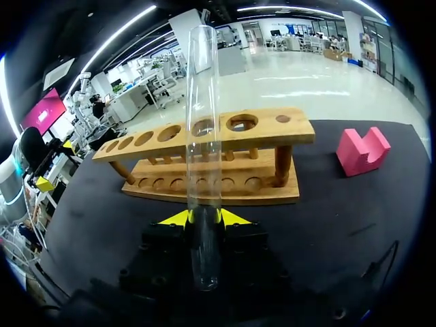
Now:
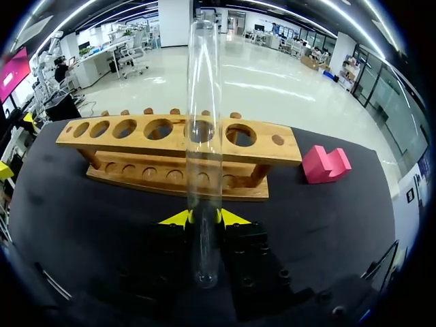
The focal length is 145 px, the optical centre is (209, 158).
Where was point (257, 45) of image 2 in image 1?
[280, 52]
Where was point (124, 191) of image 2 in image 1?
[155, 203]
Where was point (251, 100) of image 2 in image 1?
hidden
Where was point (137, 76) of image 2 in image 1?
[175, 105]
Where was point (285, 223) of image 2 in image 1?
[322, 225]
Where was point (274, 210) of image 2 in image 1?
[308, 211]
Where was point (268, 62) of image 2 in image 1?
[295, 66]
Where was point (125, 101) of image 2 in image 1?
hidden
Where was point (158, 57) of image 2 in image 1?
hidden
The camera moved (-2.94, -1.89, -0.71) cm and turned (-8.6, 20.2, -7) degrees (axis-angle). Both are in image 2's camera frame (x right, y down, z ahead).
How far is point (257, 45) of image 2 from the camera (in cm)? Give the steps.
Same point in image 1: (280, 52)
Lens distortion: too large to triangulate
Estimated depth ≈ 420.7 cm
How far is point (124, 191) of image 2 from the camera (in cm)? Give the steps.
Same point in image 1: (155, 203)
Lens distortion: too large to triangulate
Estimated depth ≈ 15.3 cm
